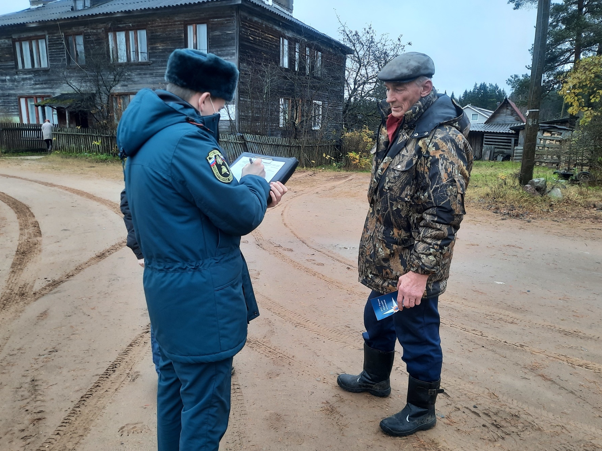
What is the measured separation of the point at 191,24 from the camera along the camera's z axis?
705 inches

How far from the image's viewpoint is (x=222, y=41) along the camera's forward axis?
682 inches

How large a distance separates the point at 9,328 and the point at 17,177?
970 cm

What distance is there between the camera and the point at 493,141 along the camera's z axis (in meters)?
32.0

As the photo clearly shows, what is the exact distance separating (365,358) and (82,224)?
5.69 m

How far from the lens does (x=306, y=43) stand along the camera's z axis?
67.9 ft

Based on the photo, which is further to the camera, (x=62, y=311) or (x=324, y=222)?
(x=324, y=222)

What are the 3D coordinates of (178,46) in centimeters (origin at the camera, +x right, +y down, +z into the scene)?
(-536, -784, 1874)

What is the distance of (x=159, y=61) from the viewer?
1882cm

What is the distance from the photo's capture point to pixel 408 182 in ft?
7.09

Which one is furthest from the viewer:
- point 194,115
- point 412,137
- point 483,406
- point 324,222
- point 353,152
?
point 353,152

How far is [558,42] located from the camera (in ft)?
74.3

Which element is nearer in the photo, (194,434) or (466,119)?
(194,434)

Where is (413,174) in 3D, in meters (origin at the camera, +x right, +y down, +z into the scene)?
(0.56, -0.26, 2.15)

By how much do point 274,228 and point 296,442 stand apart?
491 centimetres

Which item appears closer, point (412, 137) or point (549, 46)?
point (412, 137)

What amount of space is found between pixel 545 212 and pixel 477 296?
497cm

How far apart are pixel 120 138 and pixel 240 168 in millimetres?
669

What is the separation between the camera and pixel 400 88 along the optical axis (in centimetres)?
220

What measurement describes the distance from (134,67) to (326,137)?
9.37 metres

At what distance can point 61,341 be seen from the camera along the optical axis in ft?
10.9

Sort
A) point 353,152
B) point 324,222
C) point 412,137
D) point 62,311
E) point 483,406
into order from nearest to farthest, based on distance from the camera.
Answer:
point 412,137 → point 483,406 → point 62,311 → point 324,222 → point 353,152

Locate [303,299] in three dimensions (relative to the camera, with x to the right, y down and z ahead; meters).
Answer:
(0.03, 0.73, 4.19)
